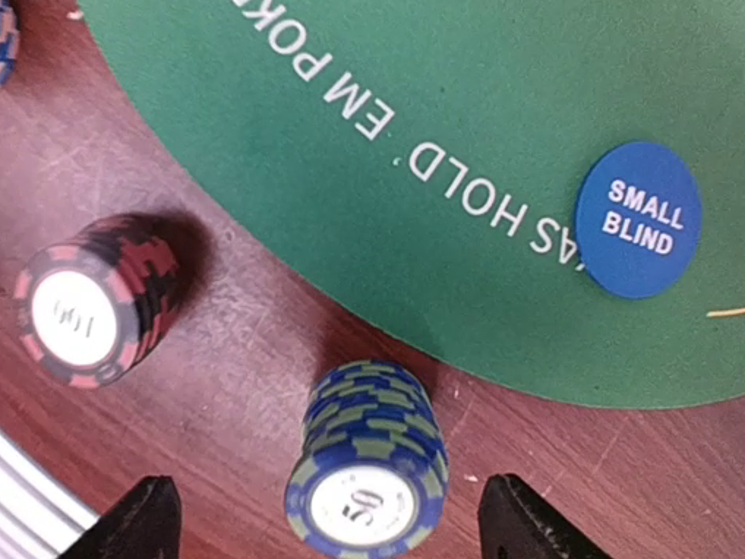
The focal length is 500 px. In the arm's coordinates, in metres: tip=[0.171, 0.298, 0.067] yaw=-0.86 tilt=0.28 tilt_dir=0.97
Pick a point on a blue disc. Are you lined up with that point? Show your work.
Blue disc: pixel (638, 215)
Spot straight below the gripper: (334, 465)
Offset right in the image ≈ 0.092 m
Offset up in the image ≈ 0.054 m
Image right, in the arm's axes = (cos(yaw), sin(yaw)) = (cos(-0.86), sin(-0.86)) = (0.652, -0.758)
Image up, in the arm's axes = (-sin(yaw), cos(yaw)) = (0.758, 0.652)
Move = offset right · image right + offset up · image up = 0.092 · (0.652, -0.758) + 0.054 · (0.758, 0.652) = (0.101, -0.035) m
New position = tip + move = (0.171, 0.298) + (0.101, -0.035) = (0.272, 0.263) m
Length of the move = √(0.101² + (-0.035)²) = 0.107 m
Lined up (within 0.02 m)? 0.107 ≥ 0.02, so no
